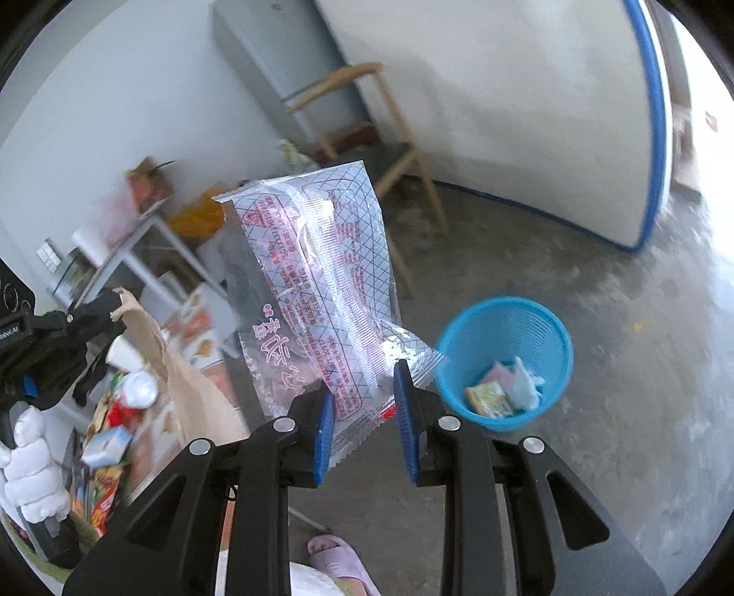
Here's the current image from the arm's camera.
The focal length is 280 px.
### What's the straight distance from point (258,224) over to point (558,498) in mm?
123

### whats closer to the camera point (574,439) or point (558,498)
point (558,498)

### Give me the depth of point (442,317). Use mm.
824

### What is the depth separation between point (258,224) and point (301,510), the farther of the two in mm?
513

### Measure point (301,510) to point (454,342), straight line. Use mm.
606

